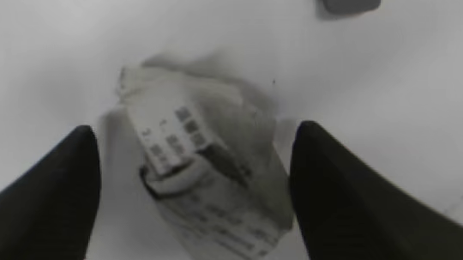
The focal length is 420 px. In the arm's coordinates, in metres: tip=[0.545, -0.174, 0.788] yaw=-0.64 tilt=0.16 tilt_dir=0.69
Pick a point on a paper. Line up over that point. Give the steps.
Paper: pixel (204, 175)
Where the gripper would land: (197, 157)
Gap right in the image ≈ 0.001 m
Gap up in the image ≈ 0.002 m
Image right, in the arm's axes = (cos(yaw), sin(yaw)) = (cos(-0.64), sin(-0.64)) = (0.802, -0.597)
Image up, in the arm's axes = (-sin(yaw), cos(yaw)) = (0.597, 0.802)
Move = gap right × image right + gap up × image up = 0.001 × (0.802, -0.597) + 0.002 × (0.597, 0.802) = (0.002, 0.001) m
New position = tip + move = (0.545, -0.174) + (0.002, 0.001) = (0.547, -0.173) m
Length of the move = √(0.002² + 0.001²) = 0.002 m
Lined up already (within 0.02 m)? 0.002 < 0.02, so yes
